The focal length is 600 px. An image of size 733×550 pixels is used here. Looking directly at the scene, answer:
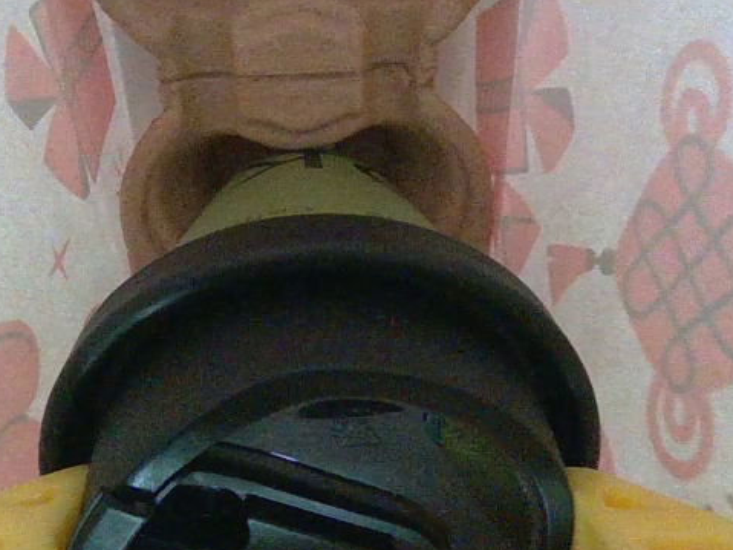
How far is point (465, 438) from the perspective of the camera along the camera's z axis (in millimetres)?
74

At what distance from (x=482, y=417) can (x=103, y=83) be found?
13.9cm

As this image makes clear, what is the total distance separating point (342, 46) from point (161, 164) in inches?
2.25

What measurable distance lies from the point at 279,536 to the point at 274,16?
0.398 ft

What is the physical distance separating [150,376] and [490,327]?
4.6 cm

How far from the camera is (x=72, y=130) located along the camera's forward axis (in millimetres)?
137

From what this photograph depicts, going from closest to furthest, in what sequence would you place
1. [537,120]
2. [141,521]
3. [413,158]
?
[141,521] → [537,120] → [413,158]

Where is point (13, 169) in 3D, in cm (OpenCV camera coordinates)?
(-6.8, -2.0, 11.0)

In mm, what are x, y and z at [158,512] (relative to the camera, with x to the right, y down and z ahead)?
(-25, 29, 71)

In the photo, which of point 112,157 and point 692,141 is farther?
point 112,157

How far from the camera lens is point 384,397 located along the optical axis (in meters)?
0.068

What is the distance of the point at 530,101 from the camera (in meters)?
0.146

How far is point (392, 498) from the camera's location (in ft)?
0.252

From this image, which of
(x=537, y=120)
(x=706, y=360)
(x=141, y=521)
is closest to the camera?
(x=141, y=521)

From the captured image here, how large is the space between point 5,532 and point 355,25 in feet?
0.433

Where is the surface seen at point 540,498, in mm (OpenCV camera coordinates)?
(22, 28, 78)

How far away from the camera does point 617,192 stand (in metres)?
0.114

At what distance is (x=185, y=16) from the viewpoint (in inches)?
5.67

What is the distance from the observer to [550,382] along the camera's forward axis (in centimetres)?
8.8

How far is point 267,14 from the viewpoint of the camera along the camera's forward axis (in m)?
0.147

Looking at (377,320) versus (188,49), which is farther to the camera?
(188,49)

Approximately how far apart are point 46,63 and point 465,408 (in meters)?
0.115

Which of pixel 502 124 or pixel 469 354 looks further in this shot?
pixel 502 124
